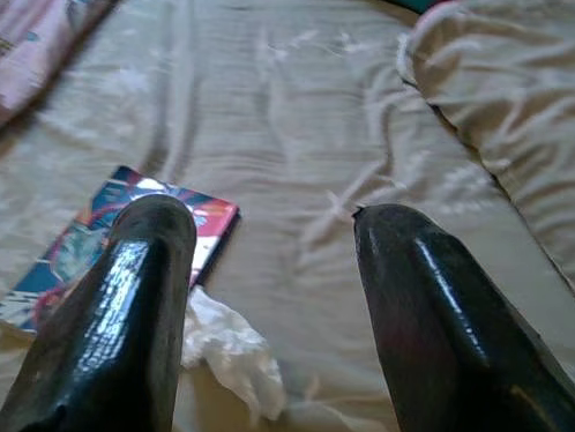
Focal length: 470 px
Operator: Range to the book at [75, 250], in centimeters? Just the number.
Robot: 44.6
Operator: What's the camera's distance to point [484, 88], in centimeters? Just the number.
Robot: 58.8
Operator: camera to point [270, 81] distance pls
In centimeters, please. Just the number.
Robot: 71.3
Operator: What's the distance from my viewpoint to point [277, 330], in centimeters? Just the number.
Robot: 42.0
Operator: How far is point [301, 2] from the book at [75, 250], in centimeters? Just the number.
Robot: 66.4
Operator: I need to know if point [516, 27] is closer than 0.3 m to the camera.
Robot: no
